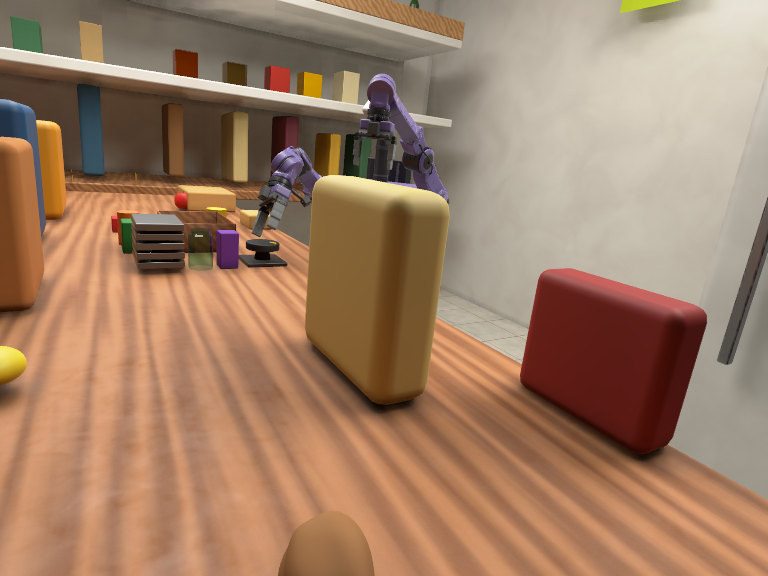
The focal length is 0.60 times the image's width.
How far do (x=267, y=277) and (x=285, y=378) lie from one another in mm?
580

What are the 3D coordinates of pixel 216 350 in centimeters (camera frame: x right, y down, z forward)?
(-27.9, 10.4, 78.8)

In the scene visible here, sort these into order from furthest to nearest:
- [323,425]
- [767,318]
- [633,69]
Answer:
[633,69] > [767,318] > [323,425]

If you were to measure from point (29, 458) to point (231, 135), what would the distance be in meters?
2.987

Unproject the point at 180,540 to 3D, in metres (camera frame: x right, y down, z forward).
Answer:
(-0.177, 0.220, 0.411)

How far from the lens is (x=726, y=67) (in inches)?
94.17

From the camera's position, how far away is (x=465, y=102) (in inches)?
159.92

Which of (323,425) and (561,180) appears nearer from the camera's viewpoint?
(323,425)

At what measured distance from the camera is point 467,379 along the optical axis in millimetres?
775

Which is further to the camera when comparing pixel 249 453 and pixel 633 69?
pixel 633 69

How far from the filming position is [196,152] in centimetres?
359.9

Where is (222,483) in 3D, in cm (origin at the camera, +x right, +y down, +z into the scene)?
(-16.6, 20.0, 48.5)

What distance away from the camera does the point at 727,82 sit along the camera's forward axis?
2.392m

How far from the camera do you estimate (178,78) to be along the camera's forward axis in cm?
266.2

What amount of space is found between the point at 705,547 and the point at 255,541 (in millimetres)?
433

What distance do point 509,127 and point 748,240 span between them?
2356 mm

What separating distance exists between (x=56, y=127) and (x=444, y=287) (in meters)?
3.312

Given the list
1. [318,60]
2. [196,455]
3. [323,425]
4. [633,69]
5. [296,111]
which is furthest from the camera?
[318,60]

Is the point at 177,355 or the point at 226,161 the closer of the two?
the point at 177,355

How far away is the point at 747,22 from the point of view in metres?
2.306

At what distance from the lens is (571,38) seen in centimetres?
314.3

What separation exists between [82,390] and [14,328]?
283 mm

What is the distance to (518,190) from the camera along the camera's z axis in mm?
3610
